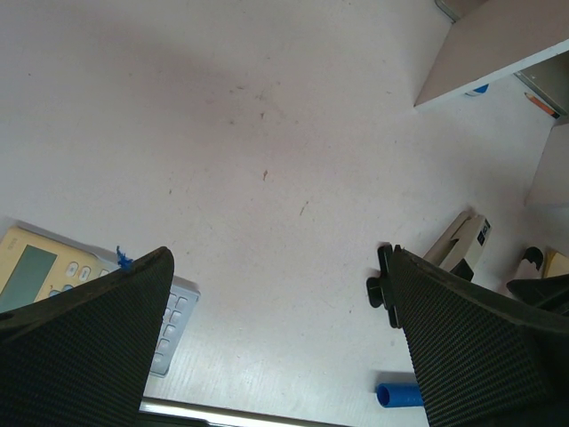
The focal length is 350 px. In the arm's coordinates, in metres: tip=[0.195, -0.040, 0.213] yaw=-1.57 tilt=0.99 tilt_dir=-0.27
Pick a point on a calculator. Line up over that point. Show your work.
Calculator: pixel (36, 271)
Spot straight below the gripper: (198, 243)
Offset right in the picture ≈ -0.130 m
Offset up in the picture ≈ -0.022 m
Picture right, in the arm's axes = (cos(yaw), sin(yaw)) = (cos(-1.57), sin(-1.57)) = (0.001, -1.000)
Picture up, in the arm's axes = (-sin(yaw), cos(yaw)) = (1.000, 0.001)
Move = offset right × picture right + offset up × picture up = -0.130 × (0.001, -1.000) + (-0.022) × (1.000, 0.001) = (-0.022, 0.130) m
Goal = tip + move = (0.195, -0.040) + (-0.022, 0.130) = (0.173, 0.090) m
Distance to move = √((-0.022)² + 0.130²) = 0.132 m
Already lined up (within 0.02 m)? 0.132 ≥ 0.02, so no
